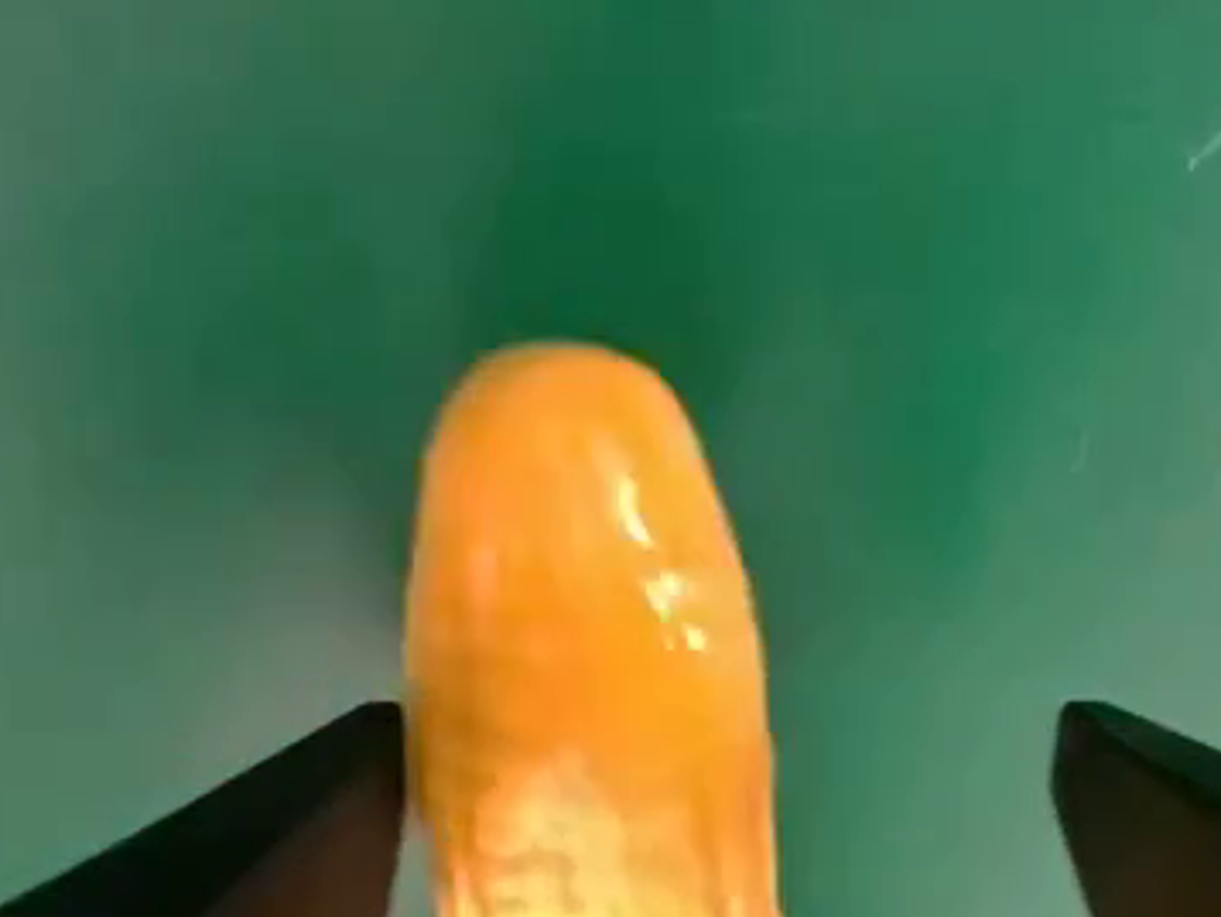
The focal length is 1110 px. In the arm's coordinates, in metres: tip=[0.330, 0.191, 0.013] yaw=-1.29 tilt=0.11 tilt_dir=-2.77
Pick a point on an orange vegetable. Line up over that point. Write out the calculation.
Orange vegetable: pixel (589, 754)
Where the gripper would land: (760, 766)
Error right in the picture ~ -0.016 m
Error up in the picture ~ 0.009 m
Picture right, in the arm's axes = (cos(yaw), sin(yaw)) = (cos(-1.29), sin(-1.29)) = (0.277, -0.961)
Picture up, in the arm's axes = (-sin(yaw), cos(yaw)) = (0.961, 0.277)
Move = error right * picture right + error up * picture up = -0.016 * (0.277, -0.961) + 0.009 * (0.961, 0.277) = (0.004, 0.018) m
Goal = tip + move = (0.330, 0.191) + (0.004, 0.018) = (0.334, 0.209) m
Length of the move = sqrt(0.004**2 + 0.018**2) = 0.018 m
Lined up already (within 0.02 m)? 0.018 < 0.02, so yes
